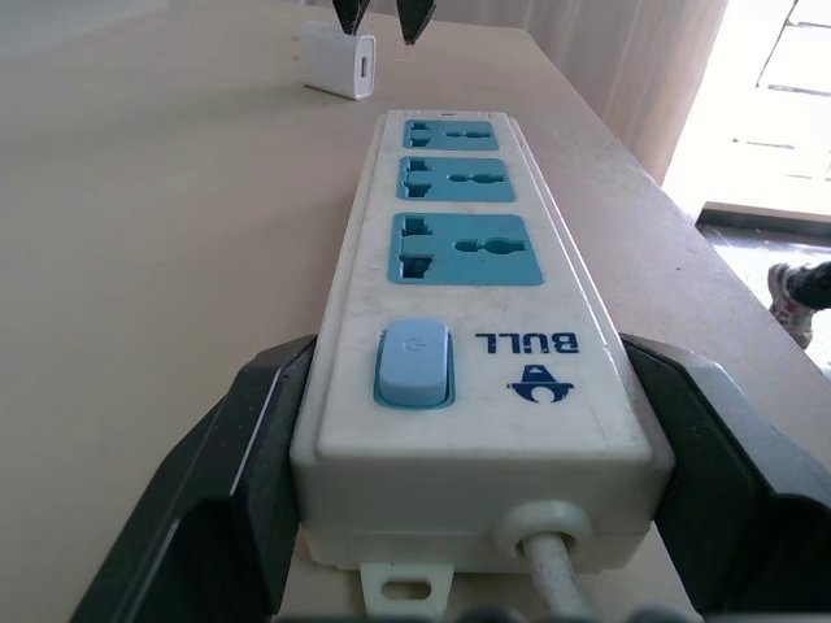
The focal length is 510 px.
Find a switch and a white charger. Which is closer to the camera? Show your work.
Switch: pixel (410, 379), depth ≈ 7.8 cm
White charger: pixel (335, 59), depth ≈ 30.0 cm
Comparison: 7.8 < 30.0
Closer: switch
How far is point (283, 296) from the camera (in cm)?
15.5
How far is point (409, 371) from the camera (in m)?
0.08
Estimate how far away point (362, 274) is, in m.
0.11
